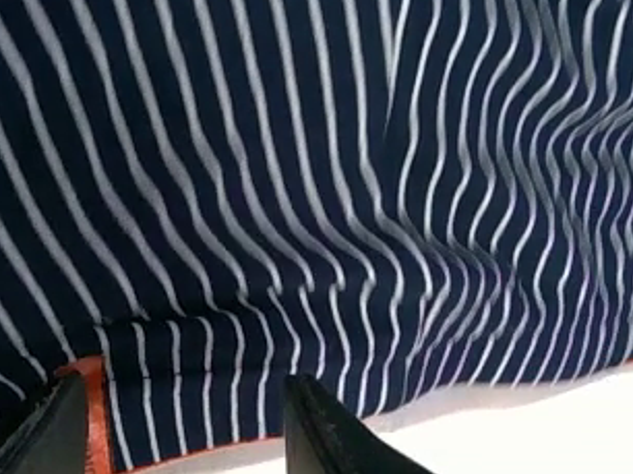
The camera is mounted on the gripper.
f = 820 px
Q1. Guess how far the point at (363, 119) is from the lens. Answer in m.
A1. ~0.158 m.

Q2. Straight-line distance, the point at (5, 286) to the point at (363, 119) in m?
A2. ~0.073 m.

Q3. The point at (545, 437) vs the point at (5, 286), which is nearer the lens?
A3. The point at (5, 286).

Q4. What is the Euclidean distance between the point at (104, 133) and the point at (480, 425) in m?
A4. ~0.147 m.

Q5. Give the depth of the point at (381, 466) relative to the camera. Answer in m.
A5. ~0.096 m.

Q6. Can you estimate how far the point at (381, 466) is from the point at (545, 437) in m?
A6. ~0.176 m.

